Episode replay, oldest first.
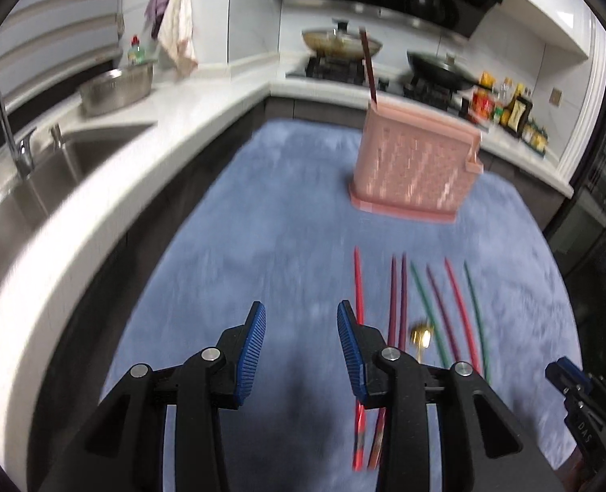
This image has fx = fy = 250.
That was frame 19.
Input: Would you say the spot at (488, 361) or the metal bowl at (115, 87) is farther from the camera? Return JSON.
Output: {"estimate": "metal bowl at (115, 87)"}
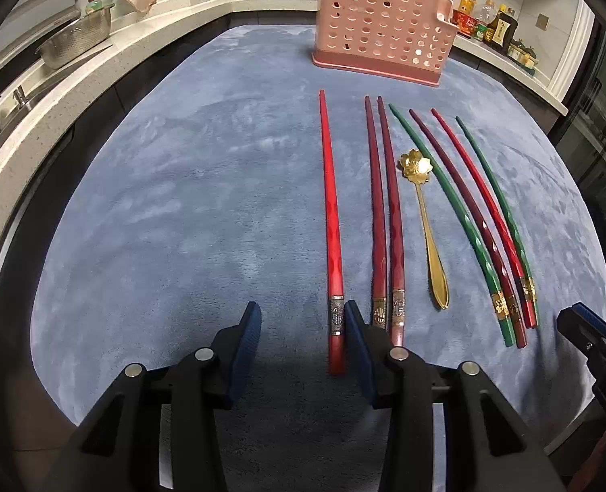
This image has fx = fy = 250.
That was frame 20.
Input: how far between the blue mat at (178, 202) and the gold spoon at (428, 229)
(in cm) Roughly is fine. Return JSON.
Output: {"estimate_cm": 17}
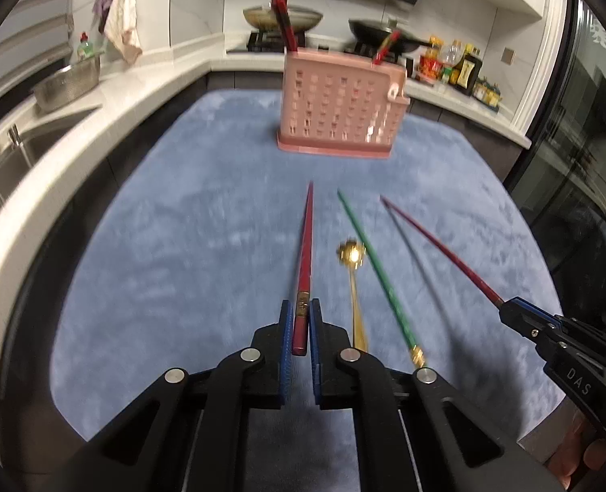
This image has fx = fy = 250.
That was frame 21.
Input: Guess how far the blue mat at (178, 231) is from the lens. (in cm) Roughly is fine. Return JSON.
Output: {"estimate_cm": 24}
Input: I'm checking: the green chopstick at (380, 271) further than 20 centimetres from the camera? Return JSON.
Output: {"estimate": true}
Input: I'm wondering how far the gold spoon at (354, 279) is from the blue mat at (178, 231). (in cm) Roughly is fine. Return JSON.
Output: {"estimate_cm": 19}
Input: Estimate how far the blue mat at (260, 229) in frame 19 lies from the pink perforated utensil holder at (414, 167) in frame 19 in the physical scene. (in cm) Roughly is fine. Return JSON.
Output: {"estimate_cm": 21}
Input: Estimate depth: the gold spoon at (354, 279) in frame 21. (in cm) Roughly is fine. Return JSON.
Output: {"estimate_cm": 23}
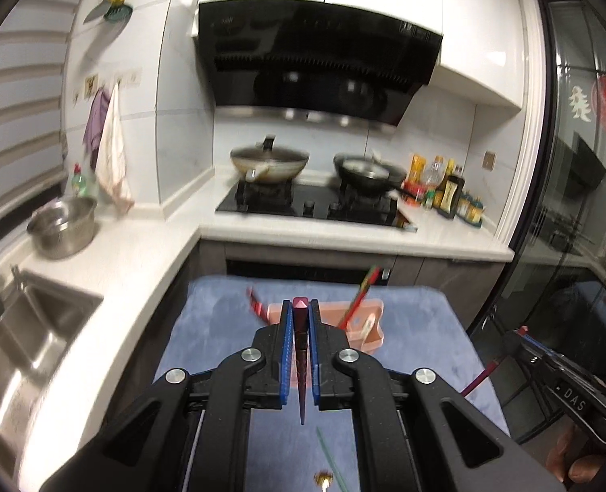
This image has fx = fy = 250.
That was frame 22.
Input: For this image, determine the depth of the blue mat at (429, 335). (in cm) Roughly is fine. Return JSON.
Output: {"estimate_cm": 51}
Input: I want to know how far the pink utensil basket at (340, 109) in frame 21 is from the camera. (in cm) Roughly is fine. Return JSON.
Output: {"estimate_cm": 30}
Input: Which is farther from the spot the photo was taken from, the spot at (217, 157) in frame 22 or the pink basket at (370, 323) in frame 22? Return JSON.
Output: {"estimate": "spot at (217, 157) in frame 22"}
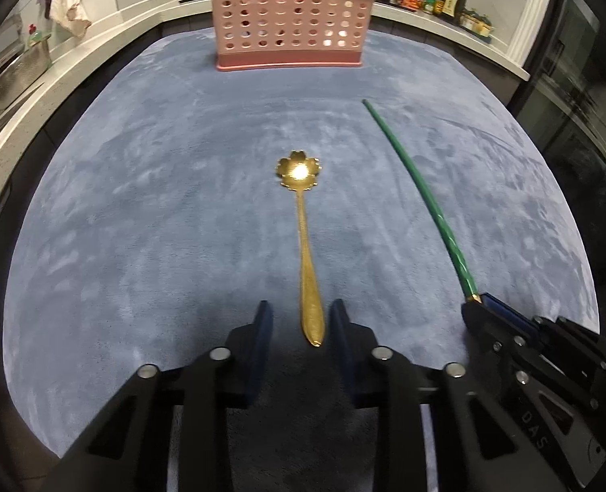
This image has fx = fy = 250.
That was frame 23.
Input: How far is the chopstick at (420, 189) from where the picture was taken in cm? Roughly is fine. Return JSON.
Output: {"estimate_cm": 17}
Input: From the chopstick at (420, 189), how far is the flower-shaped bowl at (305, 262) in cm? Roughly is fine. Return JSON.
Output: {"estimate_cm": 10}
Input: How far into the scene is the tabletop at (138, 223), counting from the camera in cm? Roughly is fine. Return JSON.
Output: {"estimate_cm": 14}
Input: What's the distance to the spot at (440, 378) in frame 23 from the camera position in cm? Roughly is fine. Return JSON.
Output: {"estimate_cm": 7}
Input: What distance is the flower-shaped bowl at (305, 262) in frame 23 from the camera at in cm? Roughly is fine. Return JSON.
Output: {"estimate_cm": 14}
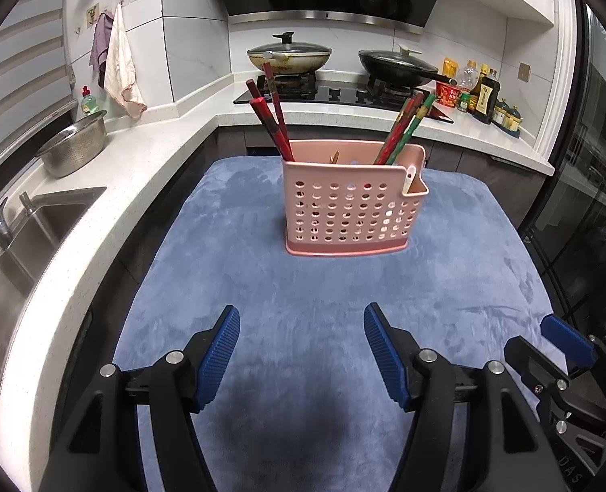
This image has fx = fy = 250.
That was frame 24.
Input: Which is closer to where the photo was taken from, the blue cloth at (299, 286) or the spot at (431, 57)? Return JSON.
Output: {"estimate": "blue cloth at (299, 286)"}
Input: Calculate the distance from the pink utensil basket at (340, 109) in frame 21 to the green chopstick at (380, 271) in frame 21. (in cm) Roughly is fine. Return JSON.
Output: {"estimate_cm": 22}
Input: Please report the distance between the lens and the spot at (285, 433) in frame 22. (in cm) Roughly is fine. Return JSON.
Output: {"estimate_cm": 31}
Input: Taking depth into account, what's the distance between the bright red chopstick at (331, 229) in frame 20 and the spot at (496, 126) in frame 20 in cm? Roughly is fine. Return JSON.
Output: {"estimate_cm": 31}
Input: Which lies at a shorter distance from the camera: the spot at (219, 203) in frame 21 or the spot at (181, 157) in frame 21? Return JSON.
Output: {"estimate": "spot at (219, 203) in frame 21"}
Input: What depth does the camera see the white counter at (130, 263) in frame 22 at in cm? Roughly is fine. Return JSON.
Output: {"estimate_cm": 52}
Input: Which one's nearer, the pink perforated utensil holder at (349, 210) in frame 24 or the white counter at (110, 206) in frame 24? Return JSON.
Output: {"estimate": "pink perforated utensil holder"}
